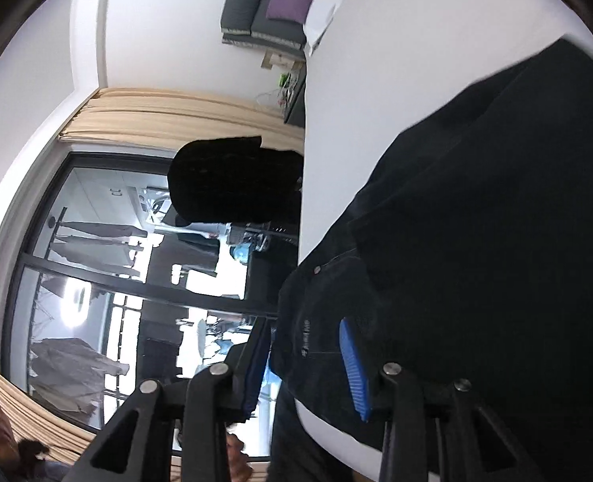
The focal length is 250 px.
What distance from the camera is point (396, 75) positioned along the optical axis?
0.20 meters

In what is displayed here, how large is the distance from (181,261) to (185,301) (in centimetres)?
127.4

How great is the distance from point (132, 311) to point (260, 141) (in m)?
2.08

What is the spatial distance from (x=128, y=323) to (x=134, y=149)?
1.70m

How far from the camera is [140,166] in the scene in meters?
1.38

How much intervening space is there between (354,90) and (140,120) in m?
1.62

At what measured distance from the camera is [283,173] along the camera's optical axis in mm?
1236

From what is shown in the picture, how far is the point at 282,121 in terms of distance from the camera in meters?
1.61

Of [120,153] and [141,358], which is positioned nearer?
[120,153]

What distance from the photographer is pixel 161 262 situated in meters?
2.12

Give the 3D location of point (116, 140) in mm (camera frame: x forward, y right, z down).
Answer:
(1190, -1189, -695)

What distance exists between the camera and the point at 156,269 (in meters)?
2.08

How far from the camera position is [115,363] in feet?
3.99

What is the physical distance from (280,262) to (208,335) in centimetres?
128.1

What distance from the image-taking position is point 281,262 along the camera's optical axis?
4.904 ft

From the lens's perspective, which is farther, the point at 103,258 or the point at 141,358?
the point at 141,358

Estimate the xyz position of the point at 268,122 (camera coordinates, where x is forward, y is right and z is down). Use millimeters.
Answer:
(1569, -196, -833)

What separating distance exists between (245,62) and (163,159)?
0.90 meters

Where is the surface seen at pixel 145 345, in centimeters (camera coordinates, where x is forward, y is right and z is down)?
(184.3, -145.6, 95.7)

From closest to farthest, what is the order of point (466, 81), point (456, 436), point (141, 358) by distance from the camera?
point (456, 436)
point (466, 81)
point (141, 358)

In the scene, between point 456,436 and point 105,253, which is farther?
point 105,253

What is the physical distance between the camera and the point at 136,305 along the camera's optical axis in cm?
205.2

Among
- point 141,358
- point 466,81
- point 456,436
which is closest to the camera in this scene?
point 456,436
